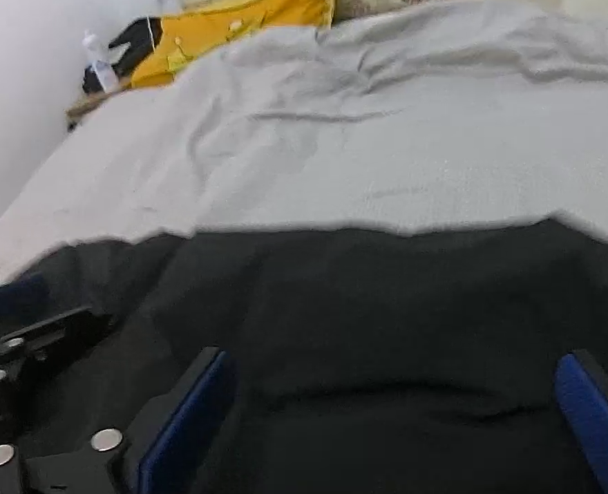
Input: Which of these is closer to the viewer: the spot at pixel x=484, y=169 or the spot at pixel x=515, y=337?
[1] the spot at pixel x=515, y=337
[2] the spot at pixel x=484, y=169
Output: 1
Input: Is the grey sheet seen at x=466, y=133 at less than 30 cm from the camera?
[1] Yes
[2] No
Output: 2
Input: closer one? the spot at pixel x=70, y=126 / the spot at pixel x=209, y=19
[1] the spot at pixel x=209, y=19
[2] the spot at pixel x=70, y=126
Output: 1
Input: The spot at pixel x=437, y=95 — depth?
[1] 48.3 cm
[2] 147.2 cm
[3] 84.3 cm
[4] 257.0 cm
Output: 1
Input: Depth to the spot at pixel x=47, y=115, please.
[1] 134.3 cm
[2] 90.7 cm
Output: 1
